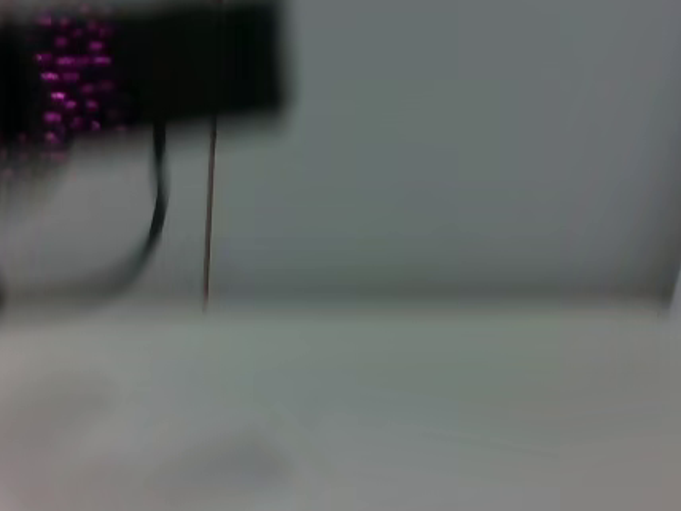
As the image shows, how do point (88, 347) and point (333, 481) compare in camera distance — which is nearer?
point (333, 481)

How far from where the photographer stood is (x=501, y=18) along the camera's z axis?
65.4 cm

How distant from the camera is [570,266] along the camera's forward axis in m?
0.76

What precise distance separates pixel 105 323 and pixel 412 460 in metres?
0.26

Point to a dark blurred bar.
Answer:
[70,75]

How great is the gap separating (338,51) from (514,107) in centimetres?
13.5

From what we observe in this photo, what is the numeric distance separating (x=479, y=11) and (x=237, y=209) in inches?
8.54

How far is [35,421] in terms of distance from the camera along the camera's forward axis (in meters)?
0.61

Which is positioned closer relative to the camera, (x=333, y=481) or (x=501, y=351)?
(x=333, y=481)

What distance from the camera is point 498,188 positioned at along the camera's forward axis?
71.5 cm

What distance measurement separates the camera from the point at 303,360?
698 mm

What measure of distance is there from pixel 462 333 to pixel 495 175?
0.417 feet

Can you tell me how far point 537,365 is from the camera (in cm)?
70.9

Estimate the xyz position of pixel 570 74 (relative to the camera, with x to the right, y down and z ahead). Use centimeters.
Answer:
(16.3, -12.8, 68.0)

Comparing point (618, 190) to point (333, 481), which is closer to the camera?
point (333, 481)

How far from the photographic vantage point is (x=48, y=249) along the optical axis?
68.2 centimetres

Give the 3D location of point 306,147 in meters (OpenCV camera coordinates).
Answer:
(-0.024, -0.076, 0.678)

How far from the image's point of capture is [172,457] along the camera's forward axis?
58.6 cm
